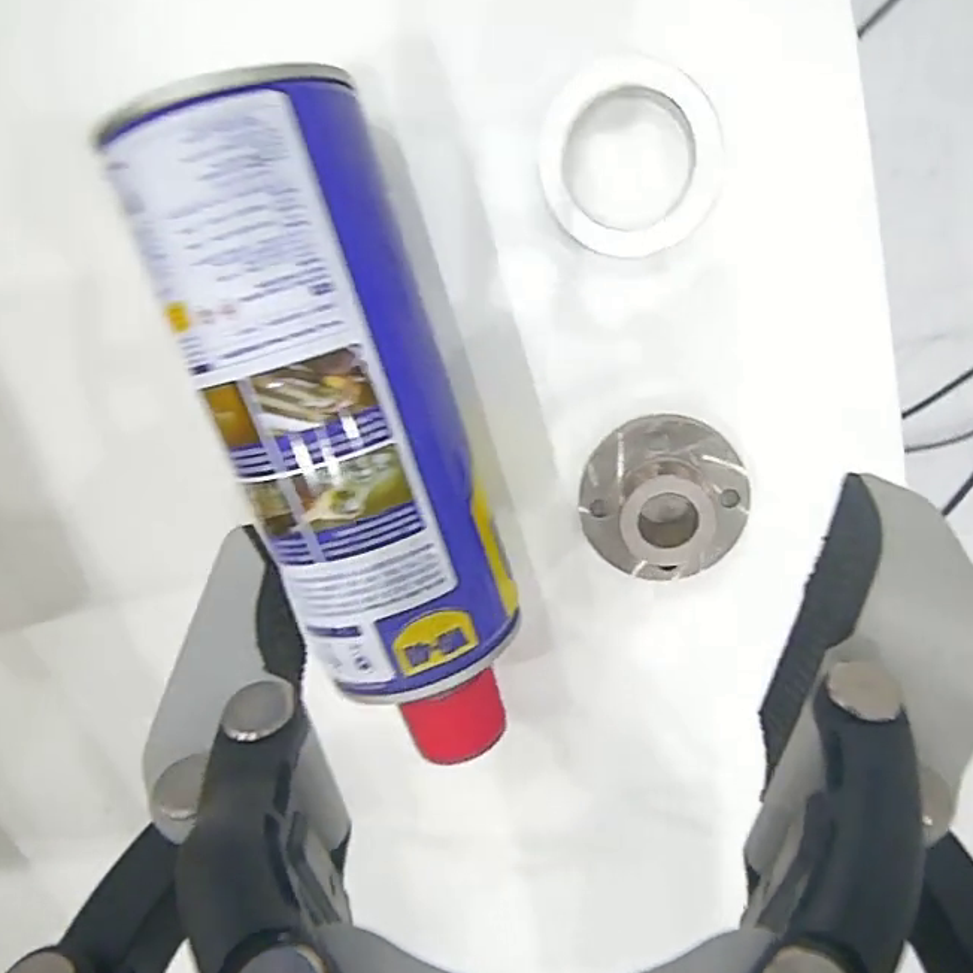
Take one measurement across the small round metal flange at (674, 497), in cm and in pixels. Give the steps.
Real size ≈ 5.6 cm
Opposite edges: (578, 497), (751, 497)
Size in the image = 751 - 578 = 173 px
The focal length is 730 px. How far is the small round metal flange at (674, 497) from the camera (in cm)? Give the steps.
Distance = focal length · real size / size in the image = 730 · 5.6 / 173 = 23.6 cm
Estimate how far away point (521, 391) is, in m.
0.236
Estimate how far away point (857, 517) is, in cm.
10.6
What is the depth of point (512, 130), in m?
0.207
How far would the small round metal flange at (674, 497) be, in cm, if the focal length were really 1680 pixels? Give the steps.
Distance = focal length · real size / size in the image = 1680 · 5.6 / 173 = 54.4 cm
